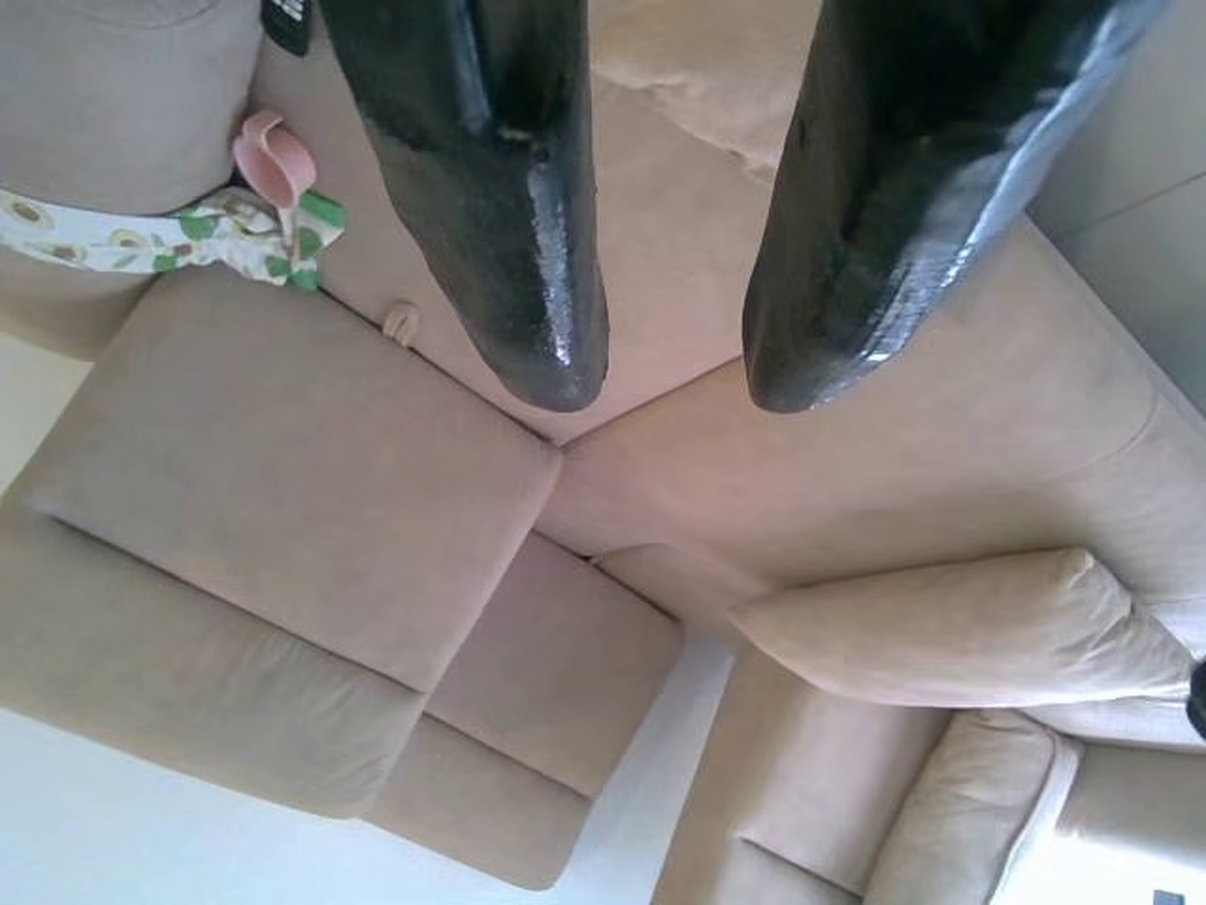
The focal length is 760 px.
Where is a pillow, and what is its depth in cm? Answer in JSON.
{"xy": [1027, 630], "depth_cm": 88.4}
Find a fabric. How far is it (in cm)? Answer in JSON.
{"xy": [253, 444], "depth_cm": 97.1}
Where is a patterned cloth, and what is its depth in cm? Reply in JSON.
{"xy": [232, 227], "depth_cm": 85.7}
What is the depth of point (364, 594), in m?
1.036
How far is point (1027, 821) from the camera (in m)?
1.348
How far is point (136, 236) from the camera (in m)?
0.796
